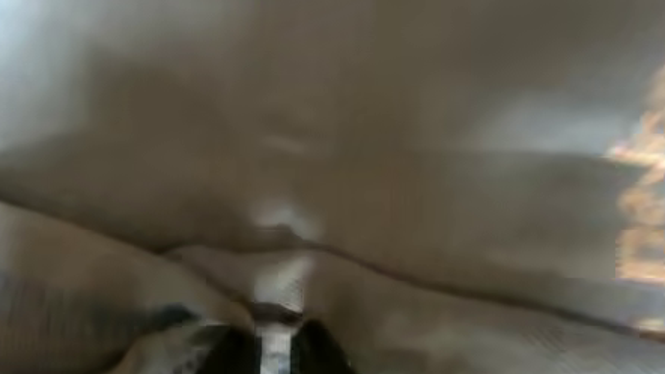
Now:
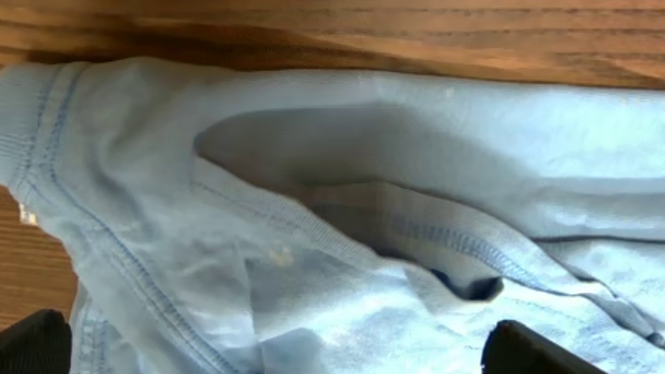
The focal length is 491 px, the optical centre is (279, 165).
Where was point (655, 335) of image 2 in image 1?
out of view
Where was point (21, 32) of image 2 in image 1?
out of view
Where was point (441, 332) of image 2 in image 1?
out of view
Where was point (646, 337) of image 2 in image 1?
out of view
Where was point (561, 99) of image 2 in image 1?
out of view
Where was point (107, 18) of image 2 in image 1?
out of view
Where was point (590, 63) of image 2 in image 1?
out of view
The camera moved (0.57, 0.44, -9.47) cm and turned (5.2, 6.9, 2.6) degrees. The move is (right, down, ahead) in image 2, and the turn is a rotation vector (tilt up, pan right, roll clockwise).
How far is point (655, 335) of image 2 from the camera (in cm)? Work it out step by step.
Same point in image 1: out of view, so can't triangulate
Estimated depth ≈ 19.2 cm
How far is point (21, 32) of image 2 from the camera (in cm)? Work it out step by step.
Same point in image 1: out of view, so can't triangulate
Estimated depth ≈ 16.3 cm
